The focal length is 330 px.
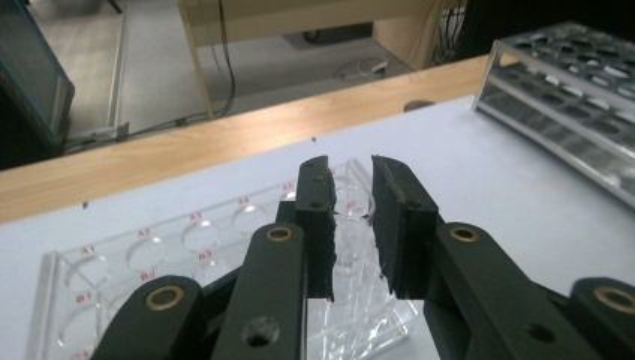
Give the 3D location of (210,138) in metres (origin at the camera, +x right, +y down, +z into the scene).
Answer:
(-0.115, -0.045, 0.350)

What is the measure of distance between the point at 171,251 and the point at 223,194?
0.395ft

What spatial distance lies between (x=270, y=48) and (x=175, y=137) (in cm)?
191.9

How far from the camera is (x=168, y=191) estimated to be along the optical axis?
0.27 m

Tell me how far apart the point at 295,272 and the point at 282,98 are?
1.65 m

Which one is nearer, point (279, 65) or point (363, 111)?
point (363, 111)

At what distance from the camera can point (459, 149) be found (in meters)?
0.30

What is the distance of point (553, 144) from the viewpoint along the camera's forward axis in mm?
278

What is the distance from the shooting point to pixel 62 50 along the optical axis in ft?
6.88

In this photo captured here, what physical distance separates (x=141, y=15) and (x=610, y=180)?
3.12m

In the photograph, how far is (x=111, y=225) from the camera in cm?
24.4

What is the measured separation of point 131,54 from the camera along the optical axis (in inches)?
80.77

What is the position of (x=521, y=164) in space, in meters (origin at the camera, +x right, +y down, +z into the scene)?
(0.182, -0.014, 0.287)

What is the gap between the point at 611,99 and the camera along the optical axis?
0.23 meters

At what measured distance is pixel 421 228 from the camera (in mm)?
79

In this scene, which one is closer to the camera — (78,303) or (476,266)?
(476,266)

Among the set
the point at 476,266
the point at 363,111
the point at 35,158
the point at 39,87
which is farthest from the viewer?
the point at 39,87
